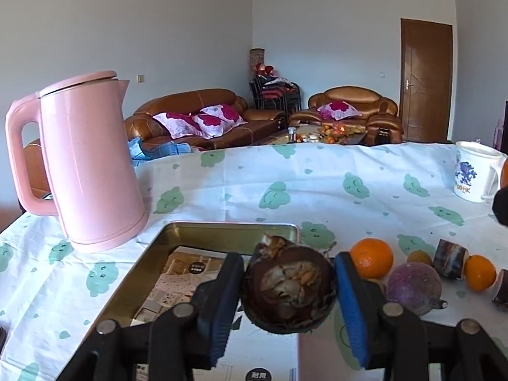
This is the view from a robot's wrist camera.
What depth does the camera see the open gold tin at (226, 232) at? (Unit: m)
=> 0.277 metres
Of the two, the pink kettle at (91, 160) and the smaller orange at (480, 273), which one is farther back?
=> the pink kettle
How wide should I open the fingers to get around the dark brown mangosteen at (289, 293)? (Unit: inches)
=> 1.5 inches
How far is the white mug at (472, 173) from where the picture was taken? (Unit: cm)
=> 39.0 centimetres
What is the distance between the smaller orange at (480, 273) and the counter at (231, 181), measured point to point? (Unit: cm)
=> 38.0 centimetres
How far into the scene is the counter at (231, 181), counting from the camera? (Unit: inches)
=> 17.1 inches
